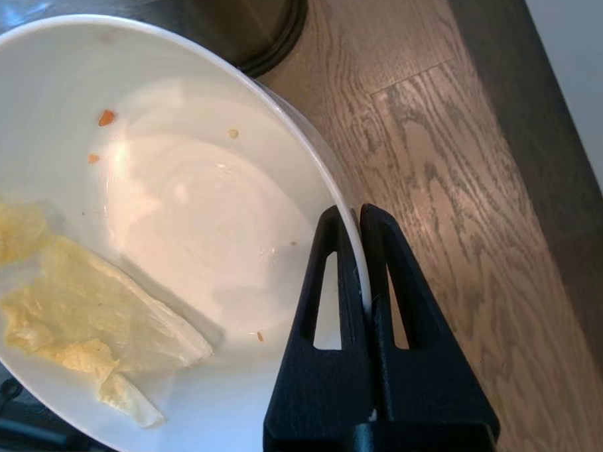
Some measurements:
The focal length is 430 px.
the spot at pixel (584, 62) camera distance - 17 in.
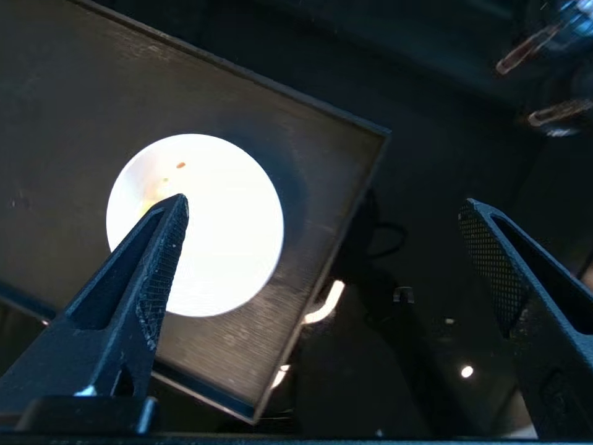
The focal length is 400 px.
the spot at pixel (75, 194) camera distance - 13 in.
